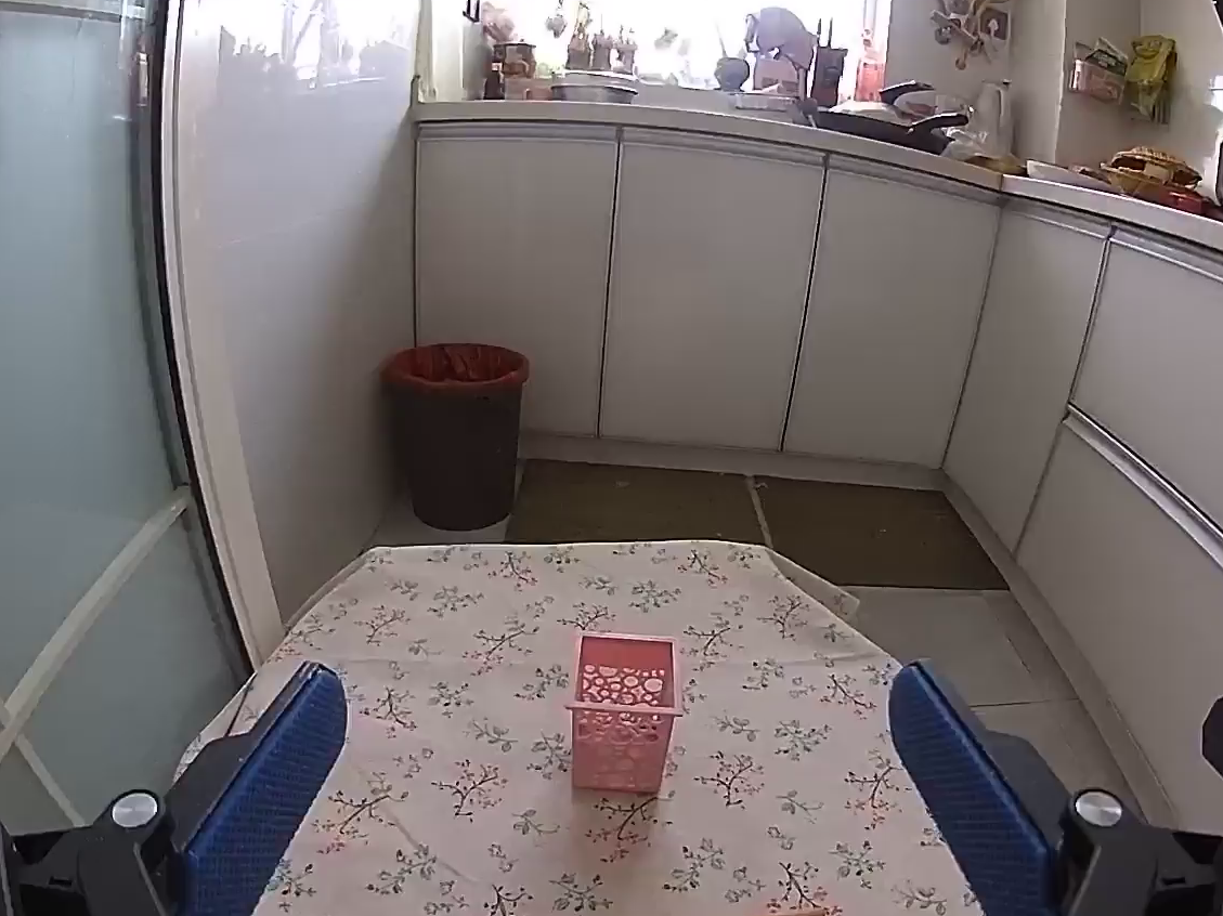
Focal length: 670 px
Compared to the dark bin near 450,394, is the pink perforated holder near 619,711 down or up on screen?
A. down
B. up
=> A
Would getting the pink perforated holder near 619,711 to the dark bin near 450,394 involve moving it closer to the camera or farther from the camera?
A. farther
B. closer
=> A
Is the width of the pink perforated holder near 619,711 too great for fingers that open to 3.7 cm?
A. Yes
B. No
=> A
